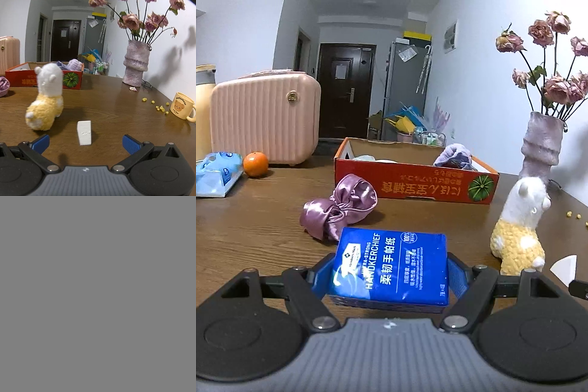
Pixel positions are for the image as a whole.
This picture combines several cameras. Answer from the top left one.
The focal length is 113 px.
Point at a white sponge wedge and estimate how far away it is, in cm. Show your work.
Pixel: (84, 132)
Opposite edges: (83, 120), (84, 145)
Apparent size = sqrt((84 - 83)**2 + (145 - 120)**2) = 25 px
Real size ~ 4.5 cm
Distance from the camera = focal length * real size / apparent size = 113 * 4.5 / 25 = 20.3 cm
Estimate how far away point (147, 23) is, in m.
0.310
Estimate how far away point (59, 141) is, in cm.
19.7
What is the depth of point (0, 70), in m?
0.483
